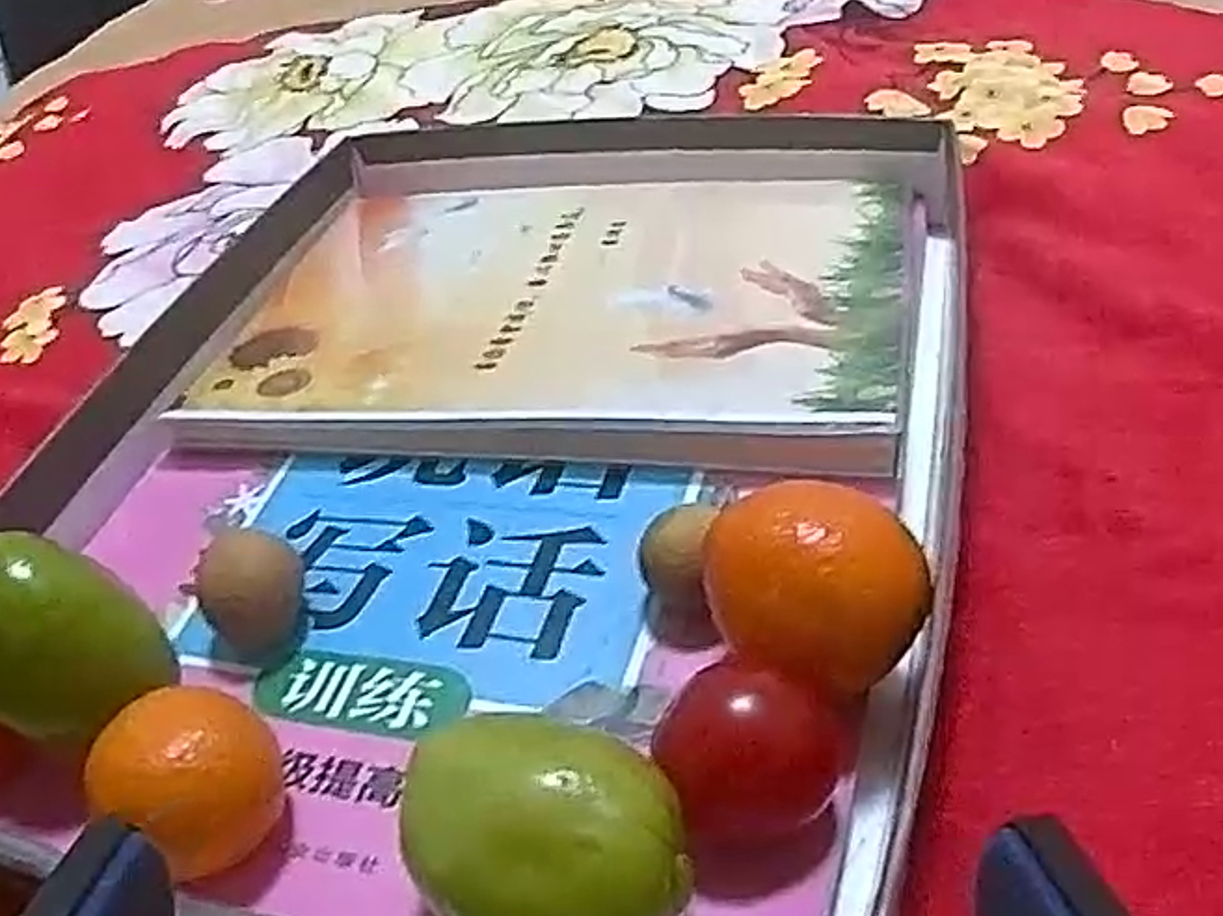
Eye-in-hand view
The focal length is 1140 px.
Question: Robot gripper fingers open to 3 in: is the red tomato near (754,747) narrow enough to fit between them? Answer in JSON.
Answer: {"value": true}

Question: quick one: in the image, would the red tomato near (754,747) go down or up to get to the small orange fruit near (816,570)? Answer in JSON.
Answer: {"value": "up"}

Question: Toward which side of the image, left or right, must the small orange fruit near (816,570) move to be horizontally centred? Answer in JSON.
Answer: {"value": "left"}

